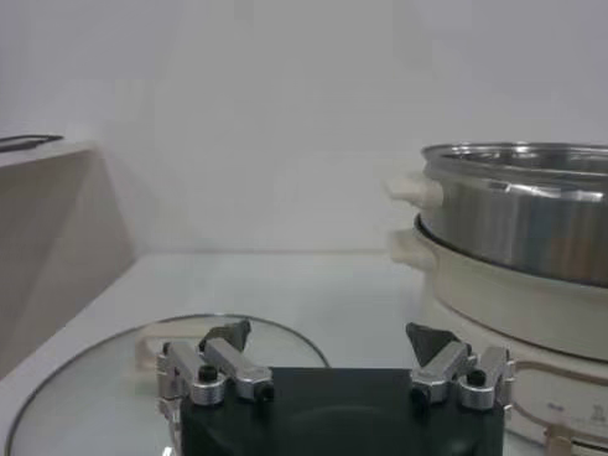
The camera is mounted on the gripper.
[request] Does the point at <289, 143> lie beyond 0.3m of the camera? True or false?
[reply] True.
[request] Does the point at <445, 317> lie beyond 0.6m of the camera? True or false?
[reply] False.
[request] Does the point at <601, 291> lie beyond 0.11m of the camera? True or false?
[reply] True.
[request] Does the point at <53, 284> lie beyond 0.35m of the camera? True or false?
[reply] True.
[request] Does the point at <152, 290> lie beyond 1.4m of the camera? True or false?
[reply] False.
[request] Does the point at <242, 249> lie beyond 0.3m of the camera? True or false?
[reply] True.
